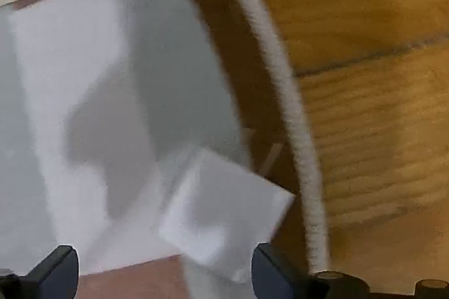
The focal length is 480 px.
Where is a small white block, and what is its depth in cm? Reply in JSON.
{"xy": [222, 217], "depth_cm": 17.7}
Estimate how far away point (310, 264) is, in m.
0.188
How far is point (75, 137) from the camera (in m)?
0.216
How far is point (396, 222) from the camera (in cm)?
18.5
